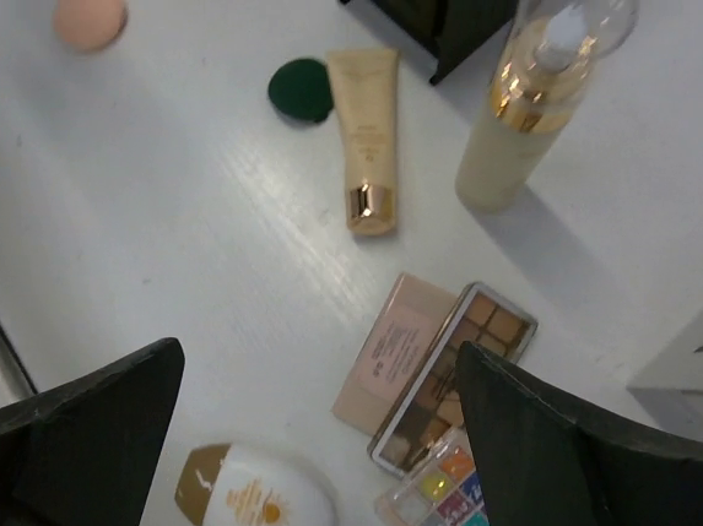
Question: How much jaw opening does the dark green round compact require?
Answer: 4.5 centimetres

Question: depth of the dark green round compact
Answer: 35.8 centimetres

